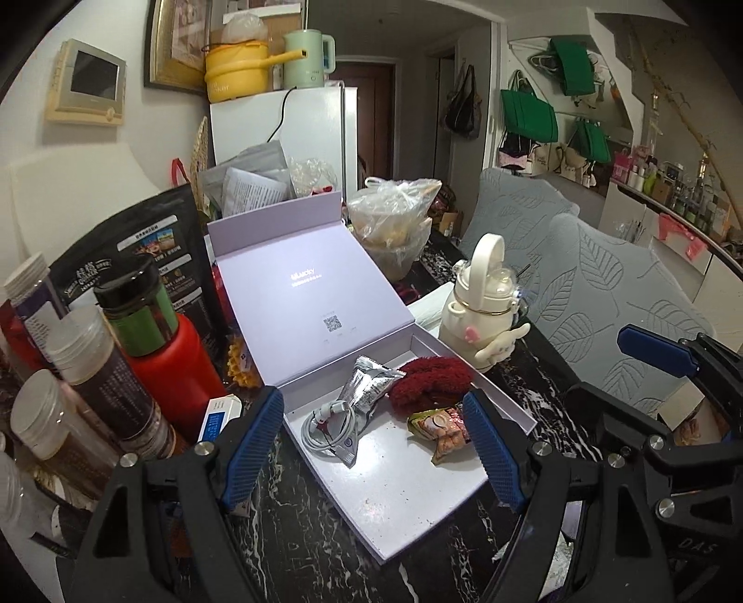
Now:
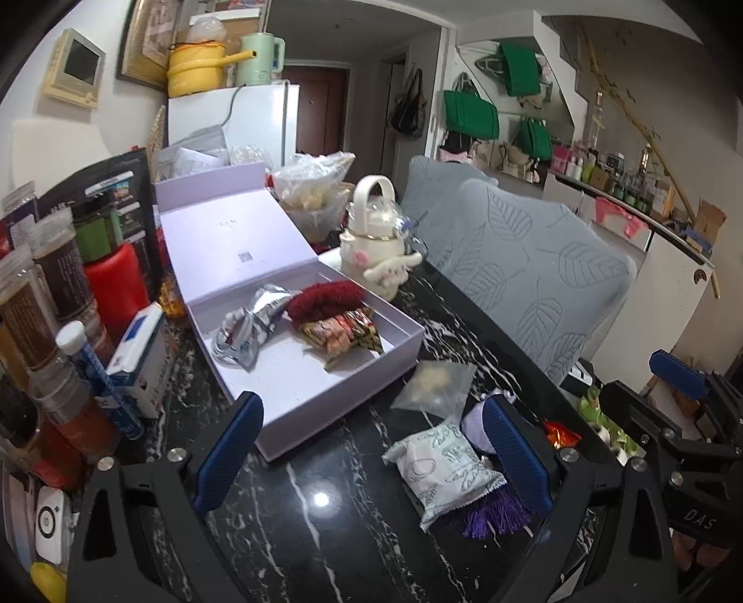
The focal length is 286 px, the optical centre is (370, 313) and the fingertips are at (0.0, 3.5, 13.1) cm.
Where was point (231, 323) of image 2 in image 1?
[328, 415]
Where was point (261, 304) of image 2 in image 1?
[361, 392]
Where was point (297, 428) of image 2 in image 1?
[416, 539]
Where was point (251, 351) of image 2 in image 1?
[353, 446]
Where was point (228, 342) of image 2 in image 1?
[320, 428]
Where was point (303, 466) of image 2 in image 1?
[414, 566]
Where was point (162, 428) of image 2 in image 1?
[257, 529]
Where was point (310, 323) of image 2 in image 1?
[418, 414]
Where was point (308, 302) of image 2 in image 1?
[416, 392]
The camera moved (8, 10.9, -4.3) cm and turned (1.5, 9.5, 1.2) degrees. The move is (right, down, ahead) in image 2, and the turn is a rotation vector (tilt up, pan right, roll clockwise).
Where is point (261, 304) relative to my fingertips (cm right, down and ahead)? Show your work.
In image 1: (361, 392)
Lens distortion: small
Without the rotation = (361, 392) rotated by (-1.5, -9.5, -1.2) degrees = (314, 402)
Parallax in y = 402 - 304 = 98 px
Pixels from centre = 402 - 313 = 89 px
Depth = (focal length * move down - pixels from centre * move ahead) / parallax = (286 * 10.9 - 89 * (-4.3)) / 98 = (3117.4 - (-382.7)) / 98 = 3500.1 / 98 = 35.7 cm
Right of the camera ≈ -14.3 cm
Down from the camera ≈ -1.2 cm
From the fingertips = (right, down, depth) - fingertips = (-14.3, -1.2, 35.7) - (0.0, 3.5, 13.1) = (-14.3, -4.7, 22.6) cm
If I closed now, would that point be between the fingertips? no
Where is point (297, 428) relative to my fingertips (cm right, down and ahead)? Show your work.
In image 1: (416, 539)
Lens distortion: too large to triangulate
Depth ≈ 24.3 cm
Right of the camera ≈ -6.7 cm
Down from the camera ≈ 10.6 cm
From the fingertips = (right, down, depth) - fingertips = (-6.7, 10.6, 24.3) - (0.0, 3.5, 13.1) = (-6.7, 7.1, 11.2) cm
If I closed now, would that point be between the fingertips? no
